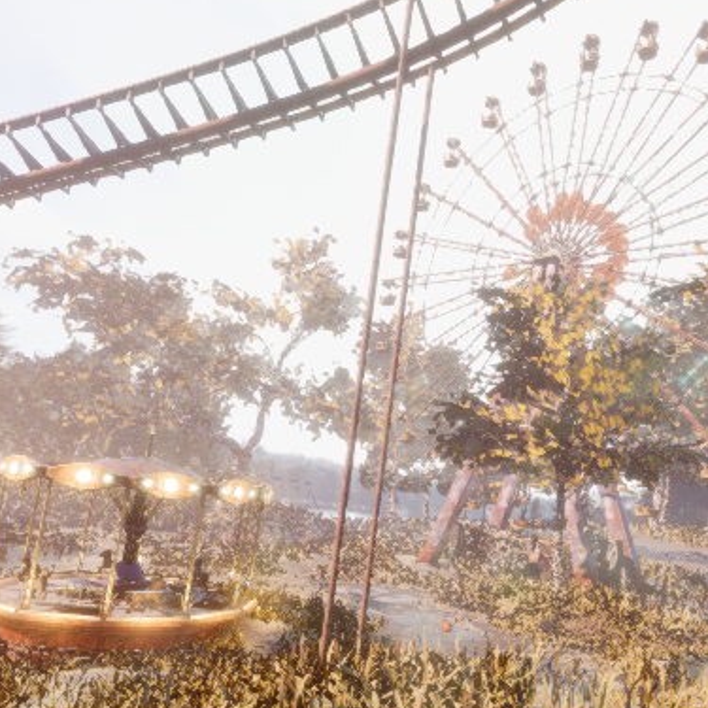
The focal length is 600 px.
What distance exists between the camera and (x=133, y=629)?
1573cm

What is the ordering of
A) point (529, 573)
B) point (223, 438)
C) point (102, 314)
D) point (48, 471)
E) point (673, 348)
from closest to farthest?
point (48, 471), point (673, 348), point (529, 573), point (102, 314), point (223, 438)

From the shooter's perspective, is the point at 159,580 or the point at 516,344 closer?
the point at 159,580

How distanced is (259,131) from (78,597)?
47.1ft

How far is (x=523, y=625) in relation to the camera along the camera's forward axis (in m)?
28.6

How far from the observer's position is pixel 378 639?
905 inches

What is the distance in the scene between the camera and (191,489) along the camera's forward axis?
16755mm

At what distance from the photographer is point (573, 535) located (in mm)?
40238

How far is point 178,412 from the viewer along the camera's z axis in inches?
2665

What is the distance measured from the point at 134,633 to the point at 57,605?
2.69 metres

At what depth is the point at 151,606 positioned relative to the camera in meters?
17.9

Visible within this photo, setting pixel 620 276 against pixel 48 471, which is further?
pixel 620 276

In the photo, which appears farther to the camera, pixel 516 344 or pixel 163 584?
pixel 516 344

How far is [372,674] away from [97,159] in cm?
1555

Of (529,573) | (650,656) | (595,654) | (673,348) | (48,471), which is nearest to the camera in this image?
(48,471)

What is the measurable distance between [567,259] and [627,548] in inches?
1012

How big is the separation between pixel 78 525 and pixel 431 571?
99.4ft

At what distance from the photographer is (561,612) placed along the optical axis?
28.3 meters

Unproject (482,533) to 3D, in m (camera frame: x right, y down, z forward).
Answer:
(12.11, 16.90, 53.50)

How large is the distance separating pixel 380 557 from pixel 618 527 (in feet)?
63.9

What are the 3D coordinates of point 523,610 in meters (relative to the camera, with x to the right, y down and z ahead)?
(8.98, 13.59, 29.42)

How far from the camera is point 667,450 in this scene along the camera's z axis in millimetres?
30144

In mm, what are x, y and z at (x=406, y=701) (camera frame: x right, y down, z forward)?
(1017, 6621, 10697)
